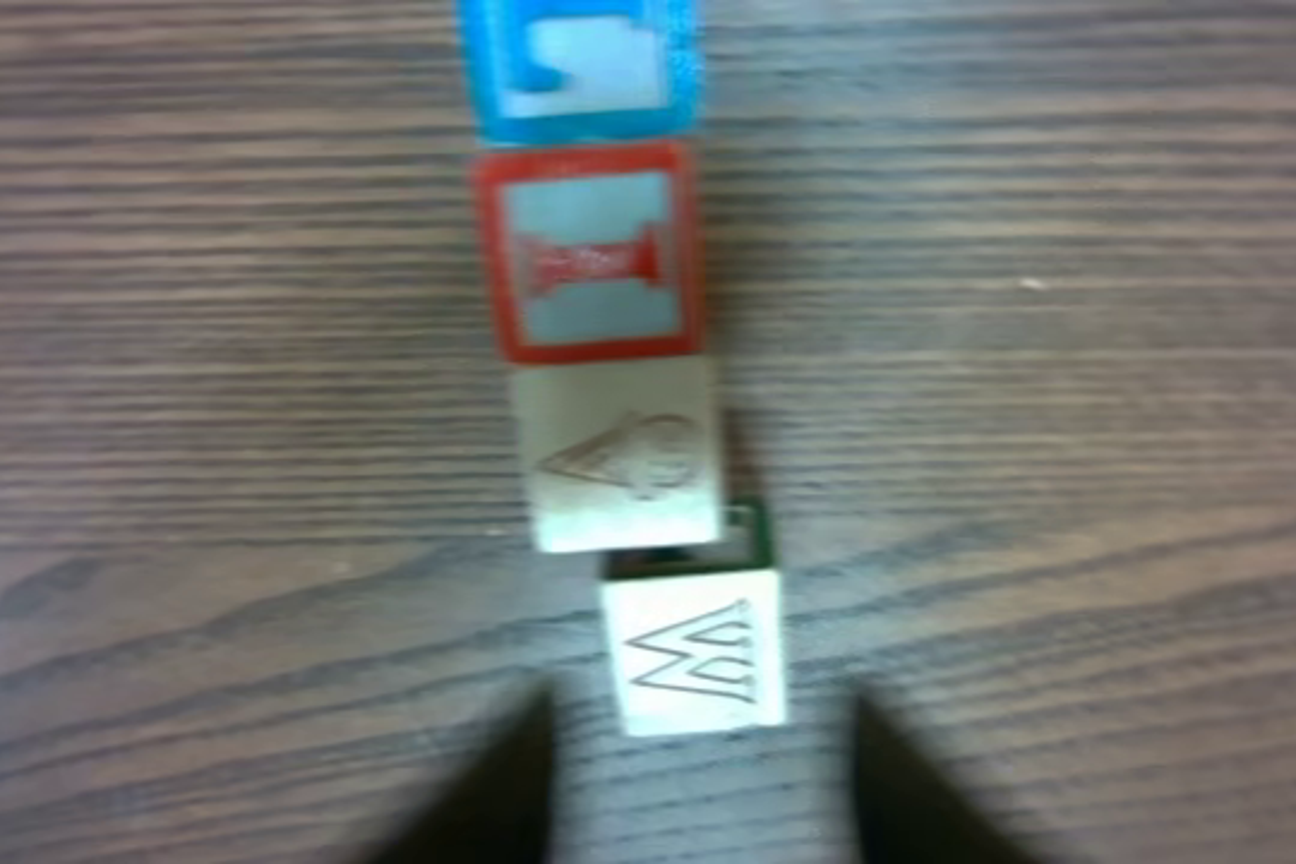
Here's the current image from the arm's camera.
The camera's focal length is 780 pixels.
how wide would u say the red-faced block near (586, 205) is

around 2.9 cm

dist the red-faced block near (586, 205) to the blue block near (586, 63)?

around 1.8 cm

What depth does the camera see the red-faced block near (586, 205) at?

around 10.7 cm

